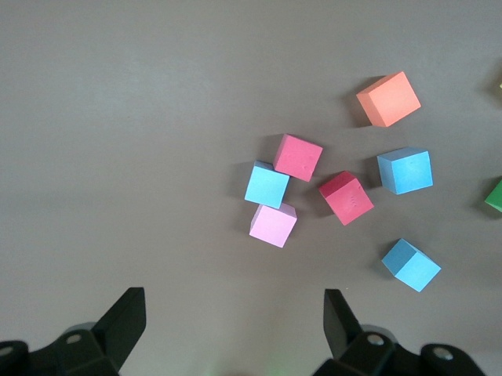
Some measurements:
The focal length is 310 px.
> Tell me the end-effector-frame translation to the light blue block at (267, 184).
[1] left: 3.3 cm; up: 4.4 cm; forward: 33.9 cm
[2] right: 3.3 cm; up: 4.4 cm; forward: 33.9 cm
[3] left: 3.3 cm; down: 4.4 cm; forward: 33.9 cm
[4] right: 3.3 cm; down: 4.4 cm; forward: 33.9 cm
2
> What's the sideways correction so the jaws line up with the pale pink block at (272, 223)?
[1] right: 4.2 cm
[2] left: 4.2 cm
1
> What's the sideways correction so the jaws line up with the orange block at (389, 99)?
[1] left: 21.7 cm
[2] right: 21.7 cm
2
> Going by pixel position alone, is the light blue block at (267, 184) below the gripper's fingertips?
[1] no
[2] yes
1
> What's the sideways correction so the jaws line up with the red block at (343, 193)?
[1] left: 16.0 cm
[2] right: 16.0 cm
2
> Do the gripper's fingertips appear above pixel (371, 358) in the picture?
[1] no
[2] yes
2
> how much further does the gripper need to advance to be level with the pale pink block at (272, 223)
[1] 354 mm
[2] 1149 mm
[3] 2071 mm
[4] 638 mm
1
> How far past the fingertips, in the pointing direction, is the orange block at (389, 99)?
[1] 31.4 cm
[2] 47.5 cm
1
